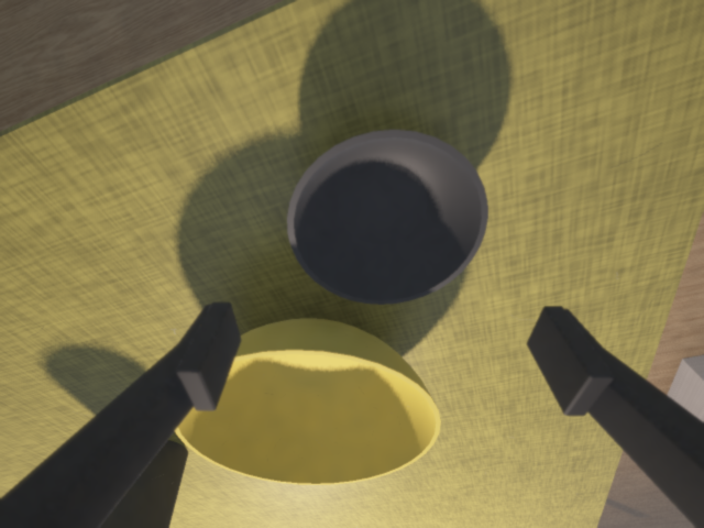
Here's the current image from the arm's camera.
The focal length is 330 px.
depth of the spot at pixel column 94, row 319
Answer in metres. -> 0.234 metres
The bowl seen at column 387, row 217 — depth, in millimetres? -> 180 millimetres
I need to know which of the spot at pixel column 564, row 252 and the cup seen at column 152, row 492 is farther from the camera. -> the cup seen at column 152, row 492
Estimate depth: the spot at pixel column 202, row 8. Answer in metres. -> 0.701 metres
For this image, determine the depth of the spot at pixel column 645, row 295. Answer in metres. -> 0.221 metres
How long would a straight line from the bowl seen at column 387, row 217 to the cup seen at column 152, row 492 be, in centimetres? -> 33.6 centimetres
